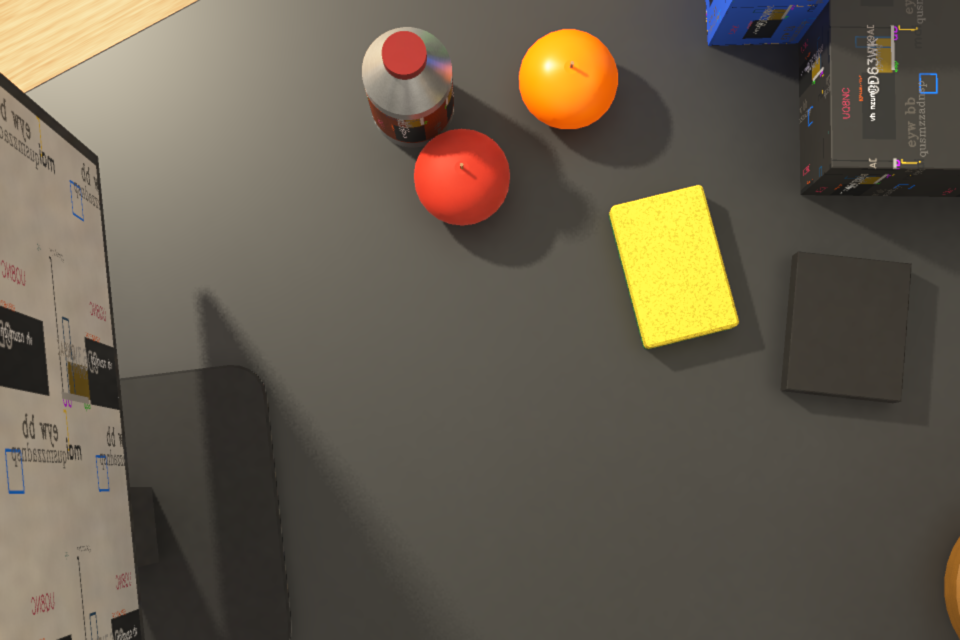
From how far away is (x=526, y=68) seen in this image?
1061 mm

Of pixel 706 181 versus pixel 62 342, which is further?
pixel 706 181

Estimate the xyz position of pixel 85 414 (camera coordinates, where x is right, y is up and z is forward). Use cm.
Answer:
(-23.6, -5.6, 86.9)

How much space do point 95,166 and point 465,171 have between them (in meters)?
0.256

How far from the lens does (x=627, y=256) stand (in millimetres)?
1074

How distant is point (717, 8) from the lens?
3.508ft

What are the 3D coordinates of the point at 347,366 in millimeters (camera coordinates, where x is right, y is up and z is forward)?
(-99, -35, 1088)

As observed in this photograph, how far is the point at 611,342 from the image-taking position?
3.580 feet

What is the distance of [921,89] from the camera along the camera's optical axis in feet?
3.323

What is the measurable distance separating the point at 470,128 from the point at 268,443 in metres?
0.282

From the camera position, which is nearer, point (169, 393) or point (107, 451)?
point (107, 451)

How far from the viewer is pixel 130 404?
1075mm

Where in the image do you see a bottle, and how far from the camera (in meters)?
[409,86], 0.989 meters

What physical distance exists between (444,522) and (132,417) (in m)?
0.243

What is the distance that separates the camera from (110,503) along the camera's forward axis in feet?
2.961

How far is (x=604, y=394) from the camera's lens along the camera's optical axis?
108.7 centimetres

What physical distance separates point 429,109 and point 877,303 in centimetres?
36.0

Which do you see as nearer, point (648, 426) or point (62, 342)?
point (62, 342)
